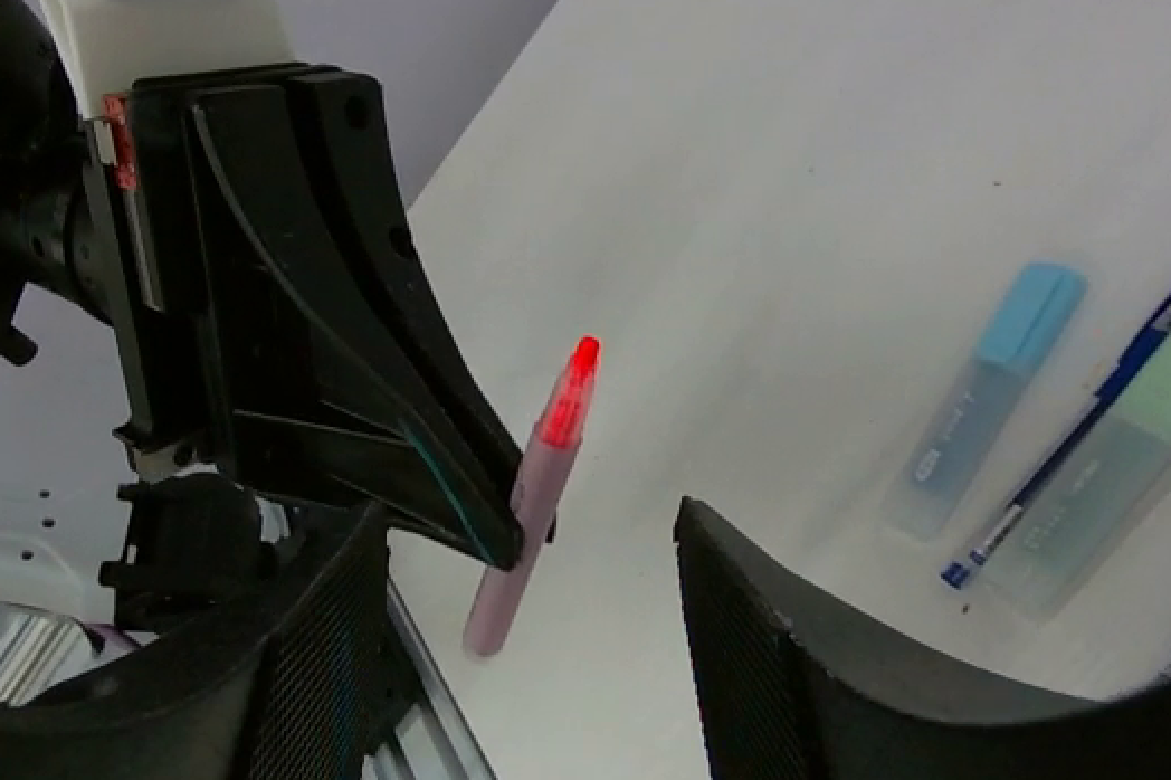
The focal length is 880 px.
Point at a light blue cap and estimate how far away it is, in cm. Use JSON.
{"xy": [1042, 300], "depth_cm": 32.4}
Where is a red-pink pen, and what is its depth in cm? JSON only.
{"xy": [550, 454], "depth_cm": 18.9}
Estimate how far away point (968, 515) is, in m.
0.324
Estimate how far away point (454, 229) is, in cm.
66.1
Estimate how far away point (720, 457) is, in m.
0.412
